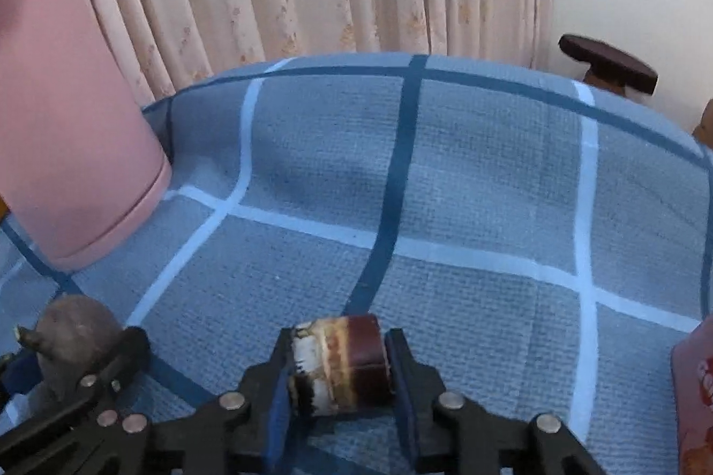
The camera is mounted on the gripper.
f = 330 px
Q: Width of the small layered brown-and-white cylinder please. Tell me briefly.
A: Looks like 3.0 cm.
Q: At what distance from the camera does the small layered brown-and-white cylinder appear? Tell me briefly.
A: 9.7 cm, roughly.
